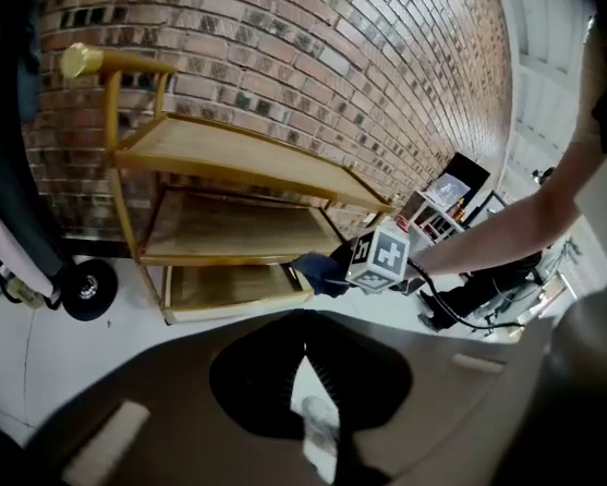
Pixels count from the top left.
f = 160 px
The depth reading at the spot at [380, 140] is 66.6 cm.
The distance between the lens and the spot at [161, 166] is 16.1 cm.
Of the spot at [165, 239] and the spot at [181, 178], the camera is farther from the spot at [181, 178].
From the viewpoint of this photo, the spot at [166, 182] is 41.0 cm away.
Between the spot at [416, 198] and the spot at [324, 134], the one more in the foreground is the spot at [324, 134].
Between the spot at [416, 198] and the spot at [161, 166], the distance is 154.6 cm.
